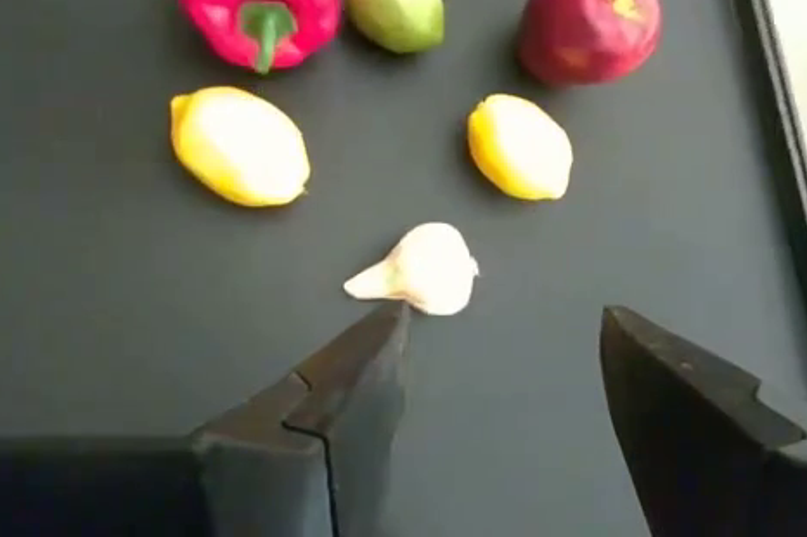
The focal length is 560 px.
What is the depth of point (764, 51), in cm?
44.4
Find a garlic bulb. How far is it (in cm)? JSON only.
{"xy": [418, 267], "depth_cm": 28.5}
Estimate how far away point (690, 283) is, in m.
0.392
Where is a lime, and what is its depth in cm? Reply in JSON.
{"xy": [395, 0], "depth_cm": 29.9}
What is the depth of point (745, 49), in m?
0.455
